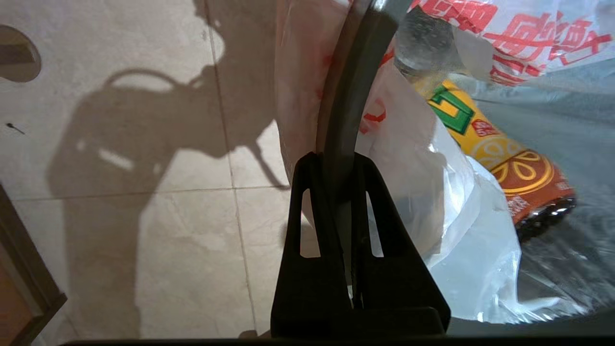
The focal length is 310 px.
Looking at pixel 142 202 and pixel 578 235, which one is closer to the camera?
pixel 578 235

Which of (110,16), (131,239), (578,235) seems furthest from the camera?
(131,239)

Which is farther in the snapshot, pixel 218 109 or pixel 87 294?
pixel 87 294

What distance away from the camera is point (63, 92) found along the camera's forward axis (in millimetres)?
379

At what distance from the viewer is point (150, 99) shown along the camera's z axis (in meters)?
0.377

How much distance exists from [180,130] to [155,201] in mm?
113

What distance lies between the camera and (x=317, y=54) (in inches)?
4.65

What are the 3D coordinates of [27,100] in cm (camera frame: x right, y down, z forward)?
(-33.6, -9.3, 38.3)

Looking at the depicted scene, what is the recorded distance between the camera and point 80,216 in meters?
0.447

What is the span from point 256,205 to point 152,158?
5.87 inches

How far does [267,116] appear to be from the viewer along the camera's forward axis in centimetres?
38.8

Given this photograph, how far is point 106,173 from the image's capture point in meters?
0.419

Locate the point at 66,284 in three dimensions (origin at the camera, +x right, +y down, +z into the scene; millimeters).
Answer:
(-379, 171, 500)

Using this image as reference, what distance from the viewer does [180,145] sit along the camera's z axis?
397 mm

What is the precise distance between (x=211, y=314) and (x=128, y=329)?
6.06 inches

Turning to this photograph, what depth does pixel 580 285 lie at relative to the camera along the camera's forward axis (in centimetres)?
17.8

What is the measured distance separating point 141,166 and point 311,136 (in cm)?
35.0

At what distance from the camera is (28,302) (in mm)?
456

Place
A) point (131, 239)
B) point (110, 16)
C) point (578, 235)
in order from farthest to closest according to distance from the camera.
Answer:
point (131, 239), point (110, 16), point (578, 235)

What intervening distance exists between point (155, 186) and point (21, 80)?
0.628ft

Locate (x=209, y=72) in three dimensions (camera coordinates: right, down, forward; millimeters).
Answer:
(-110, -122, 366)

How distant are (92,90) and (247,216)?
249 millimetres

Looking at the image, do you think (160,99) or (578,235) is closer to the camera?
(578,235)
